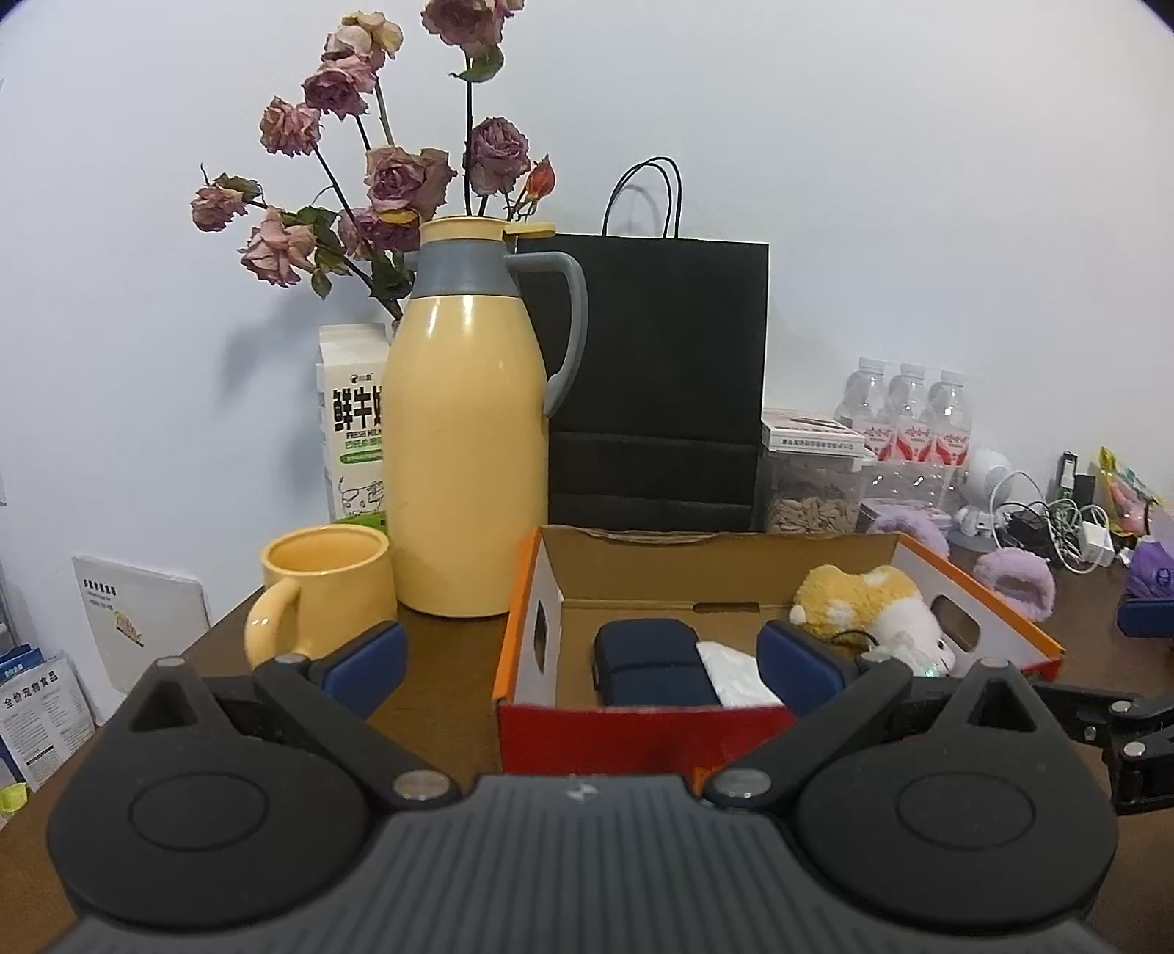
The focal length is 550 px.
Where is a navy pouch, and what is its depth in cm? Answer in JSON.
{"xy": [650, 660], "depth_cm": 32.2}
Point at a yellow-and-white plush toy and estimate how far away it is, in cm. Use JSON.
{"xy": [869, 605], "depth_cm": 36.1}
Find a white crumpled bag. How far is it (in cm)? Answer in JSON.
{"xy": [734, 672], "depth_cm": 30.4}
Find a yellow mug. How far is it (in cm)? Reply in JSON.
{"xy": [322, 587], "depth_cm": 31.6}
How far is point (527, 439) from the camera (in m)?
0.414
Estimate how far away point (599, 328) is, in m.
0.521
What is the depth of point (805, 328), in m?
0.602
